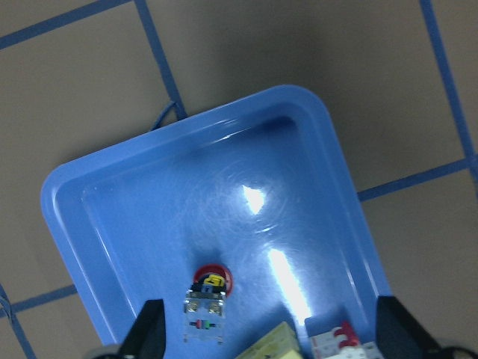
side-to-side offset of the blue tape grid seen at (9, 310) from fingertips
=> 226 millimeters to the left
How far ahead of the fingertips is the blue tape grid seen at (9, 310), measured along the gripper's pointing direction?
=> 145 millimeters
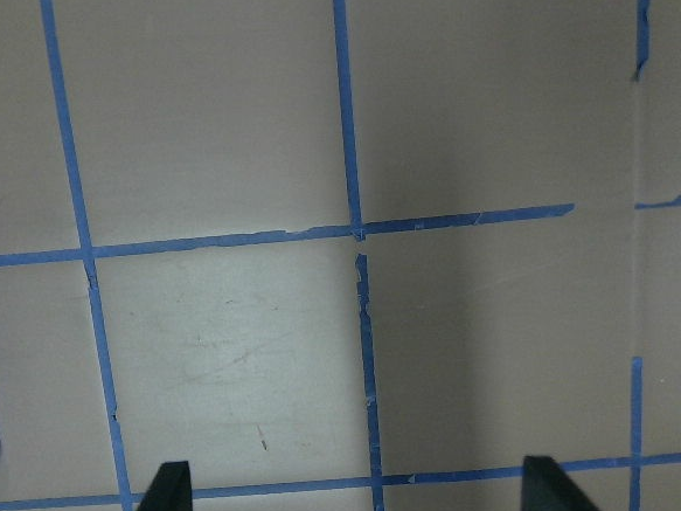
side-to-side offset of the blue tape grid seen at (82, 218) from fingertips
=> 214 millimeters to the left
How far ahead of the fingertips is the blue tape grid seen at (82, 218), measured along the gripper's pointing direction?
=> 321 millimeters
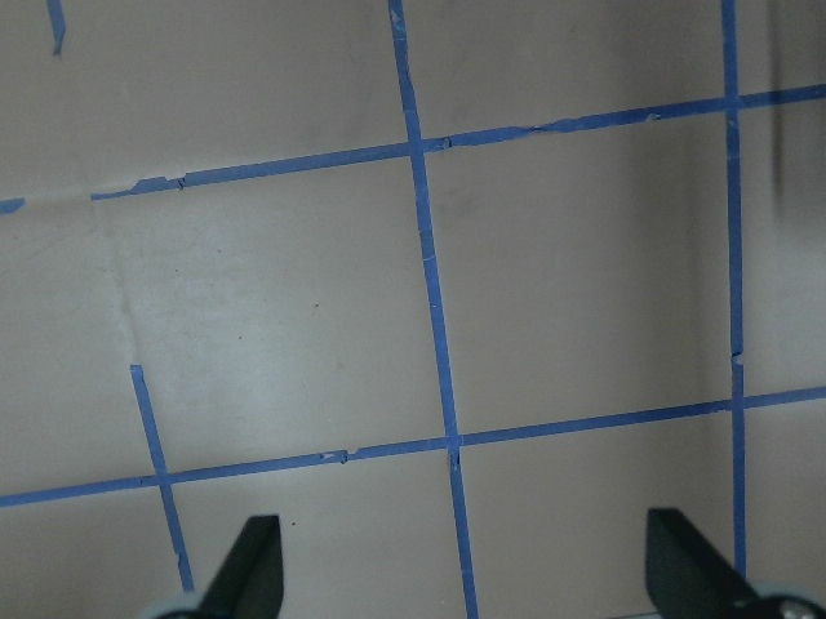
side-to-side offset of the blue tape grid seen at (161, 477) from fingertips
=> 227 millimeters to the left
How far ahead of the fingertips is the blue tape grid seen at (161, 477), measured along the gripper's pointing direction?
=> 335 millimeters
